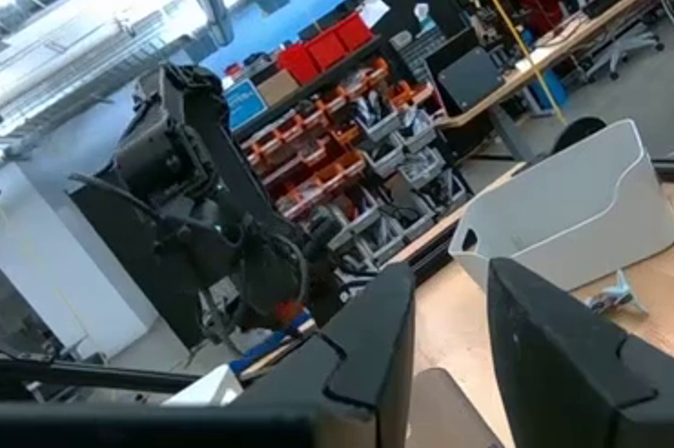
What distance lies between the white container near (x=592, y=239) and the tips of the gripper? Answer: 41.7 cm
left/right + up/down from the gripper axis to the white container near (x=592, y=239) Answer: right by 15.8 cm; down by 16.1 cm
